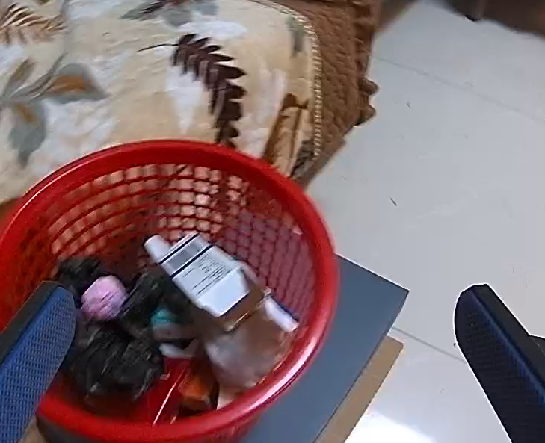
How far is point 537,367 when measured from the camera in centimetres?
7.5

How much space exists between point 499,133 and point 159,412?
1.07 m

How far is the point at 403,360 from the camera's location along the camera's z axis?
2.231 feet

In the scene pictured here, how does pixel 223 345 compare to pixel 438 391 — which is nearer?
pixel 223 345

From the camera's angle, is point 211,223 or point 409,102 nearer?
point 211,223

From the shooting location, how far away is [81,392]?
24.8 cm

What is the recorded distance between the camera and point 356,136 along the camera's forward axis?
102.7 centimetres

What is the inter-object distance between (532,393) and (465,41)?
1595mm

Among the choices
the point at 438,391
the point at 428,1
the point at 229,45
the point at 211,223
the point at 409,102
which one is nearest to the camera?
the point at 211,223

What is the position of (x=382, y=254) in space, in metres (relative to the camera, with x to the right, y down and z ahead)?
(0.198, 0.062, 0.815)

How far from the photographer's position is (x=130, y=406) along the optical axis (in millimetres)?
264

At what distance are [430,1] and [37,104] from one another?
1724 millimetres

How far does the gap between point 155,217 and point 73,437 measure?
0.21 m

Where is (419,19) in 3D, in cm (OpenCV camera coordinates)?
(54.3, -72.0, 149.0)

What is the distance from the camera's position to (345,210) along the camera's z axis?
34.73 inches

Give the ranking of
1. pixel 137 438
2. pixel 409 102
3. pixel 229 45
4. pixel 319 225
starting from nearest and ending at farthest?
pixel 137 438 < pixel 319 225 < pixel 229 45 < pixel 409 102

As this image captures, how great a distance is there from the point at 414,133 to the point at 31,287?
95.4 centimetres

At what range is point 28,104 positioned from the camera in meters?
0.36

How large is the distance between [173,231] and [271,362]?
14.2 centimetres

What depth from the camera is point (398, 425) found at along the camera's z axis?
2.004 feet

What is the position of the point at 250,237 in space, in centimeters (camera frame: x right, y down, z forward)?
(-1.6, 1.2, 34.0)

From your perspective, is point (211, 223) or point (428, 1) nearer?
point (211, 223)

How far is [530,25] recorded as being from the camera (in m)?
1.55
